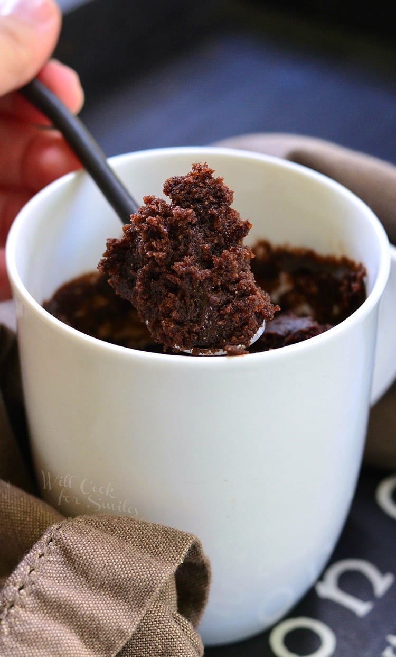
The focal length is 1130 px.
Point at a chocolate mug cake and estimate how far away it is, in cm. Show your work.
Location: (206, 281)
Opposite edges: (62, 286), (363, 286)
Size in pixels = 363 − 62 = 301 px
True size ≈ 6.3 cm
Depth = focal length × true size ÷ size in pixels = 1130 × 6.3 ÷ 301 = 23.7 cm
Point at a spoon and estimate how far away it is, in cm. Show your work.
Location: (96, 167)
Opposite edges: (33, 81), (224, 355)
Size in pixels = √((224 − 33)² + (355 − 81)²) = 334 px
True size ≈ 8.2 cm
Depth = focal length × true size ÷ size in pixels = 1130 × 8.2 ÷ 334 = 27.7 cm
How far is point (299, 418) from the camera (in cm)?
22.8
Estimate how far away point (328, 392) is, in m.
0.230
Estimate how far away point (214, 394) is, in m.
0.219
